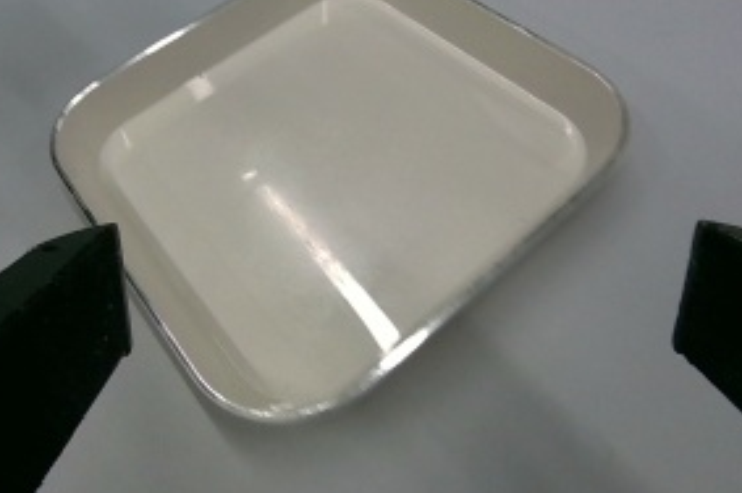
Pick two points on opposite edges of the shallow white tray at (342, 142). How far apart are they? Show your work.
Physical size: about 15.2 cm
Edges: (142, 294), (532, 34)
Size in the image = sqrt((532 - 142)^2 + (294 - 34)^2) = 469 px
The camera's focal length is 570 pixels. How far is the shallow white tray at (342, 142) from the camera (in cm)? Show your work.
Depth = focal length * physical size / size in the image = 570 * 15.2 / 469 = 18.5 cm
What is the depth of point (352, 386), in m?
0.135
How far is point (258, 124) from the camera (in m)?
0.208
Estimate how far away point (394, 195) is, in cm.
18.2
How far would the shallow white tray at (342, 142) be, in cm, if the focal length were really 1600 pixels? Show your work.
Depth = focal length * physical size / size in the image = 1600 * 15.2 / 469 = 51.9 cm
